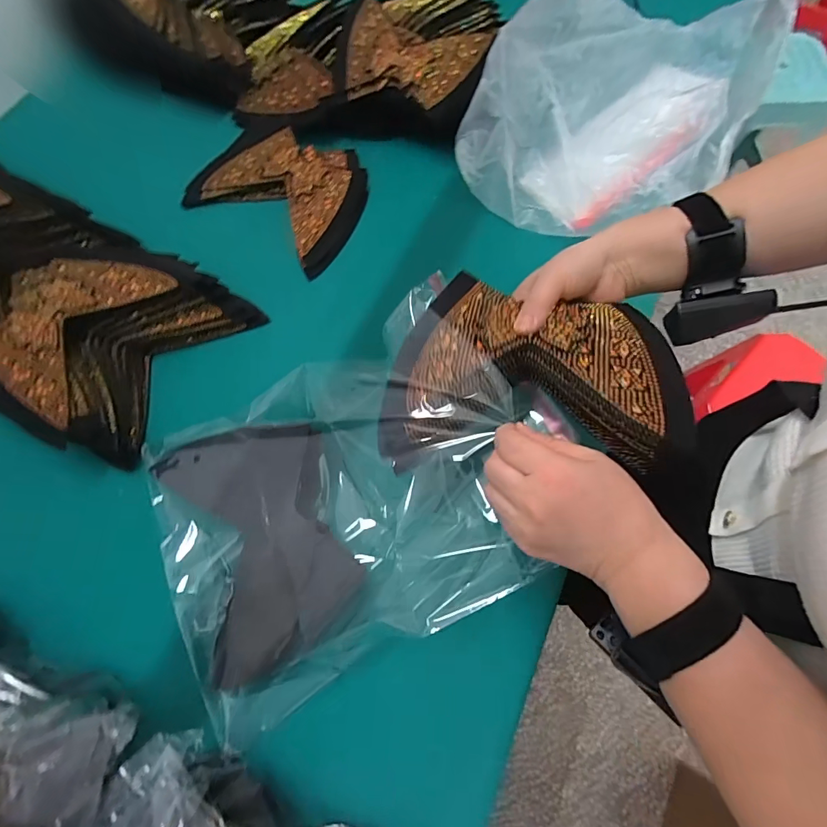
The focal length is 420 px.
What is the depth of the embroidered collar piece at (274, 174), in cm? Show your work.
Endpoints: (206, 165), (344, 246)
Actual size ≈ 20.5 cm
Size in the image = sqrt((344 - 206)^2 + (246 - 165)^2) = 160 px
Depth = focal length * actual size / size in the image = 420 * 20.5 / 160 = 53.8 cm
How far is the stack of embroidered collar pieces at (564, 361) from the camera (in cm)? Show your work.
Endpoints: (383, 402), (693, 414)
Actual size ≈ 25.1 cm
Size in the image = sqrt((693 - 383)^2 + (414 - 402)^2) = 310 px
Depth = focal length * actual size / size in the image = 420 * 25.1 / 310 = 34.0 cm
